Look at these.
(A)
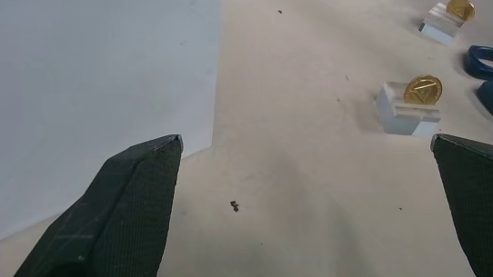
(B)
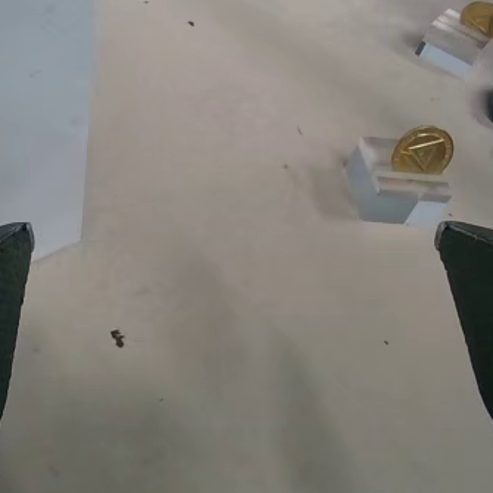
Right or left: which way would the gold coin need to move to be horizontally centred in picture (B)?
left
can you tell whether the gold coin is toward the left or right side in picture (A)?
right
